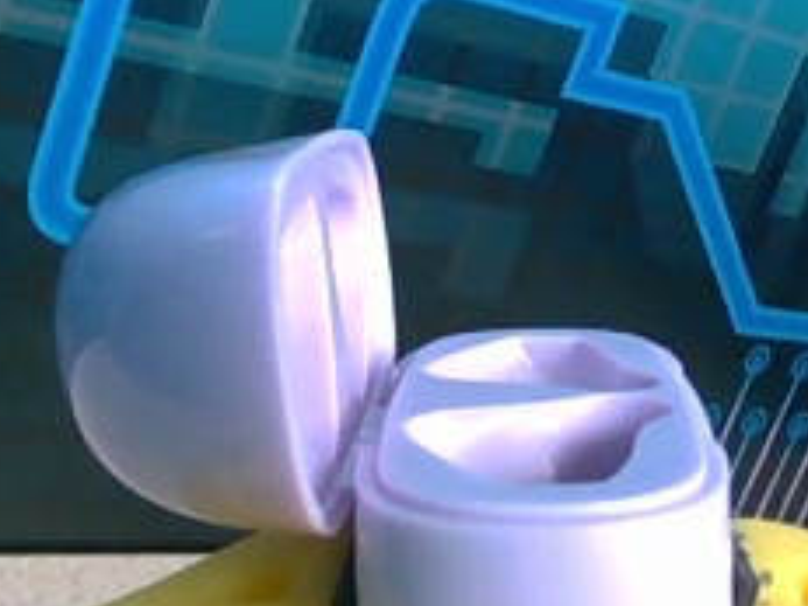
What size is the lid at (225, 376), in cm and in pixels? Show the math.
Real span ≈ 1.9 cm
Edges: (225, 155), (225, 523)
Apparent span = 523 − 155 = 368 px
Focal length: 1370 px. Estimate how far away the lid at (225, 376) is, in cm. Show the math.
Distance from the camera = focal length × real span / apparent span = 1370 × 1.9 / 368 = 7.1 cm
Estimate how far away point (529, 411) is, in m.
0.077
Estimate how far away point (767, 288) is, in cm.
73.7
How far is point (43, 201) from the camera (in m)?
0.524
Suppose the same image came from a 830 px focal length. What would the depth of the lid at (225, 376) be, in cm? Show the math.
Distance from the camera = focal length × real span / apparent span = 830 × 1.9 / 368 = 4.3 cm
